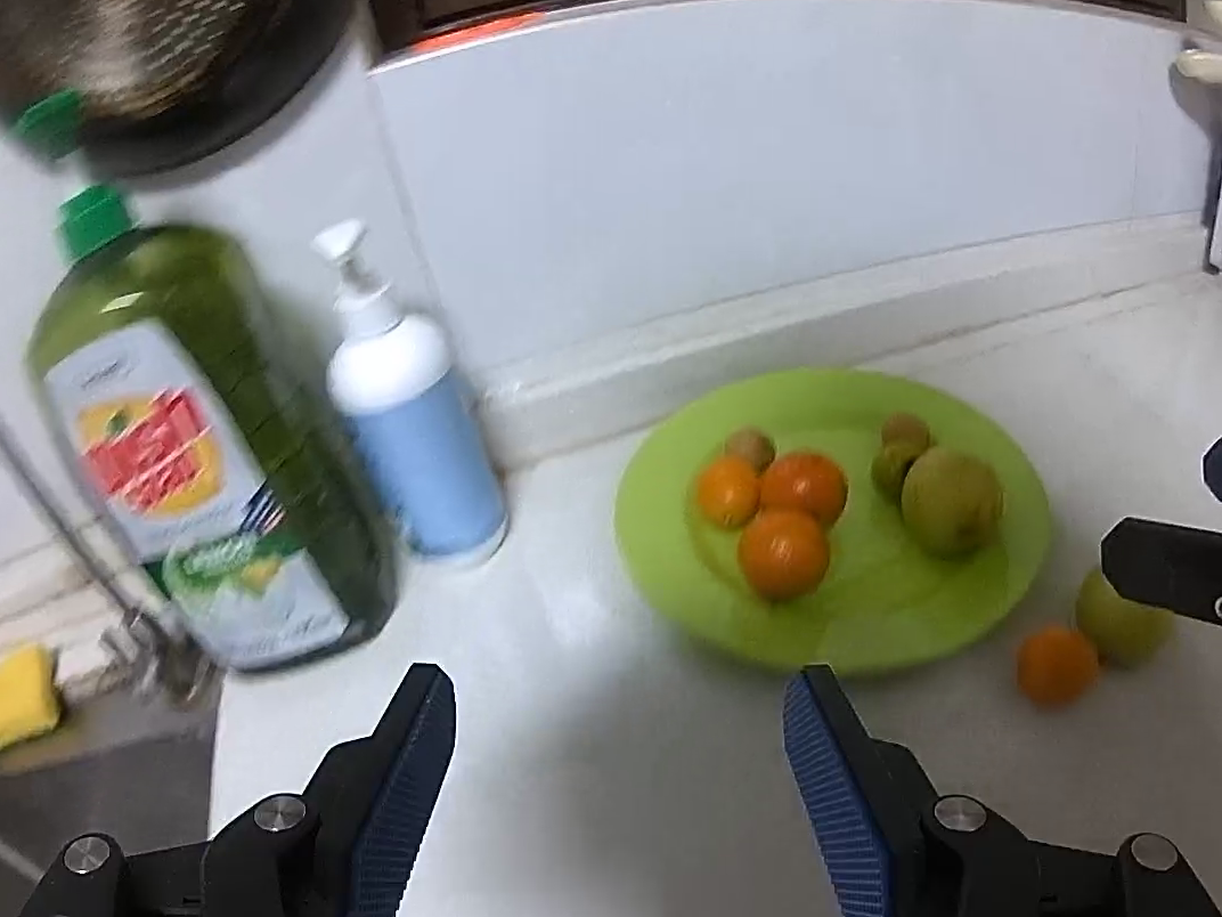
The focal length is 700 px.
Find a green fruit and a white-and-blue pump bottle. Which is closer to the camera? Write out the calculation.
Green fruit: pixel (1124, 619), depth: about 23.2 cm
White-and-blue pump bottle: pixel (417, 423), depth: about 30.6 cm
Depths: 23.2 < 30.6
Closer: green fruit
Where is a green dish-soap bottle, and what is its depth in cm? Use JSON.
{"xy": [205, 455], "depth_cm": 24.7}
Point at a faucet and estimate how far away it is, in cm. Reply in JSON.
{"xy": [42, 488], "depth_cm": 26.2}
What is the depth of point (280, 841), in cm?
6.8
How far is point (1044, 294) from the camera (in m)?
0.468
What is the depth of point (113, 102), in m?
0.214
